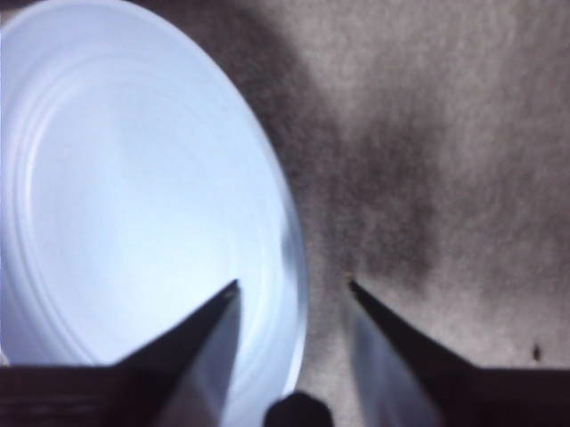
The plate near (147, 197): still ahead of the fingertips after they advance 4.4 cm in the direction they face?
yes
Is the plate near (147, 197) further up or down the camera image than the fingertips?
up
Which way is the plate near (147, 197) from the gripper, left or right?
left
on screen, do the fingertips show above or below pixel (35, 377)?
above
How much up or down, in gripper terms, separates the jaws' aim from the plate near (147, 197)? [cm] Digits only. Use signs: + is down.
-1.6
